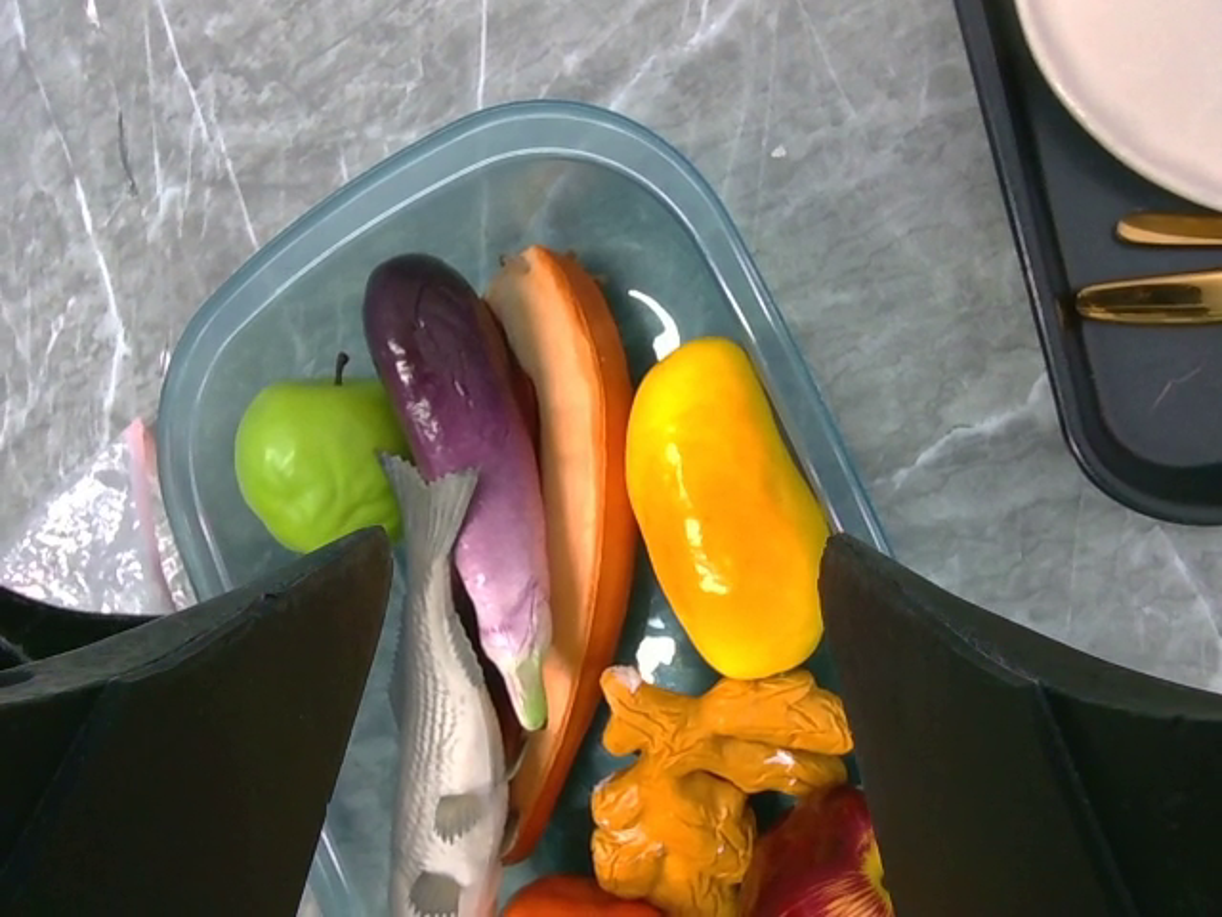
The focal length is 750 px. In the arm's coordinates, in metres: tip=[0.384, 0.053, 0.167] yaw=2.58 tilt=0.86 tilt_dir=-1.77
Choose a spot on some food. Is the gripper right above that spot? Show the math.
Food: pixel (716, 505)
Going straight down, the gripper lands at: (733, 484)
Offset right in the image ≈ -0.005 m
Offset up in the image ≈ -0.007 m
Image right, in the arm's axes = (cos(yaw), sin(yaw)) = (cos(2.58), sin(2.58)) = (-0.846, 0.533)
Image up, in the arm's axes = (-sin(yaw), cos(yaw)) = (-0.533, -0.846)
Move = offset right × image right + offset up × image up = -0.005 × (-0.846, 0.533) + (-0.007) × (-0.533, -0.846) = (0.008, 0.003) m
Goal = tip + move = (0.384, 0.053) + (0.008, 0.003) = (0.392, 0.056) m
Length of the move = √(0.008² + 0.003²) = 0.009 m
Lined up (within 0.02 m)? 0.009 < 0.02, so yes
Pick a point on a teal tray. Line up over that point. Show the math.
Teal tray: pixel (556, 134)
Going straight down, the gripper lands at: (733, 484)
Offset right in the image ≈ -0.047 m
Offset up in the image ≈ 0.107 m
Image right, in the arm's axes = (cos(yaw), sin(yaw)) = (cos(2.58), sin(2.58)) = (-0.846, 0.533)
Image up, in the arm's axes = (-sin(yaw), cos(yaw)) = (-0.533, -0.846)
Move = offset right × image right + offset up × image up = -0.047 × (-0.846, 0.533) + 0.107 × (-0.533, -0.846) = (-0.017, -0.116) m
Goal = tip + move = (0.384, 0.053) + (-0.017, -0.116) = (0.367, -0.063) m
Length of the move = √((-0.017)² + (-0.116)²) = 0.117 m
Lined up before moving (within 0.02 m)? 0.117 ≥ 0.02, so no
